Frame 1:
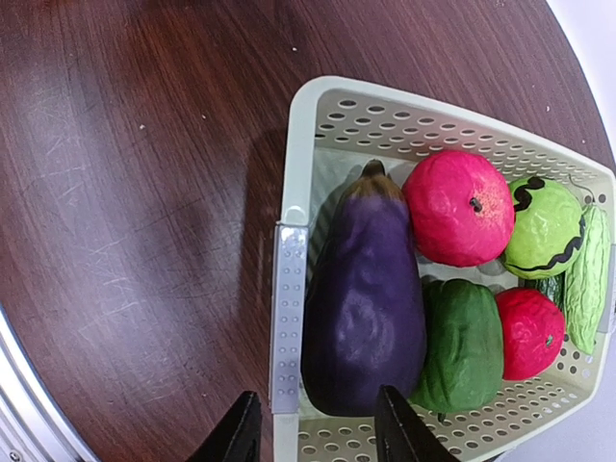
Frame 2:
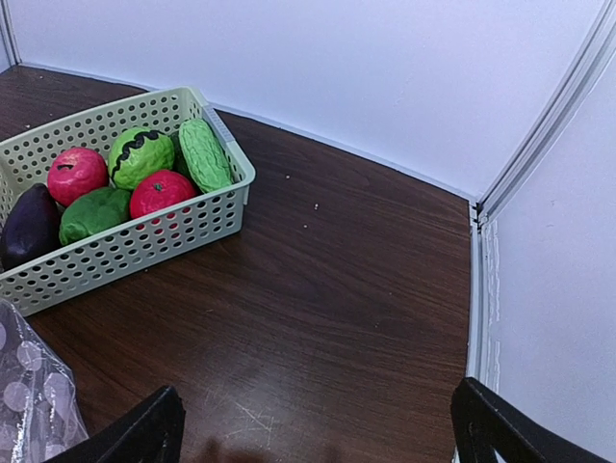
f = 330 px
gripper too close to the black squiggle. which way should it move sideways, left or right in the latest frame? Right.
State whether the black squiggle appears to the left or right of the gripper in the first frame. Right.
